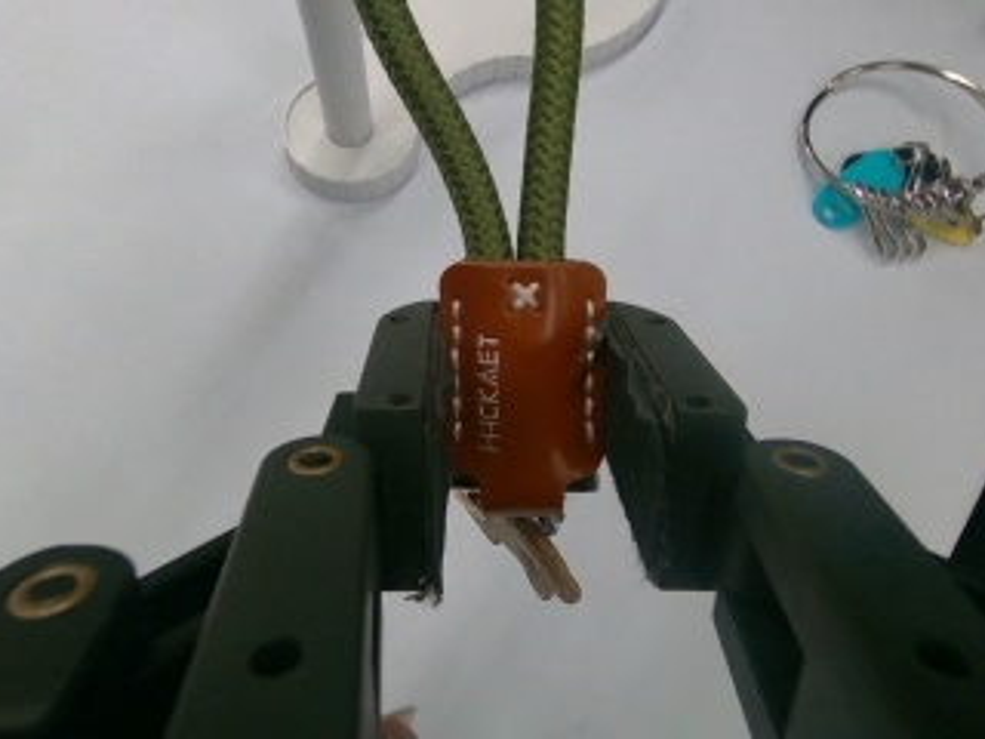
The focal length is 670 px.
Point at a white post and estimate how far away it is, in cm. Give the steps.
Location: (343, 90)
Edge pixels: (314, 76), (365, 65)
Apparent size = sqrt((365 - 314)^2 + (76 - 65)^2) = 52 px
Real size: about 2.0 cm
Depth = focal length * real size / apparent size = 670 * 2.0 / 52 = 25.8 cm
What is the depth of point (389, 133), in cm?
29.1
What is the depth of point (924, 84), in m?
0.34
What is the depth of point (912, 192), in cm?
29.4
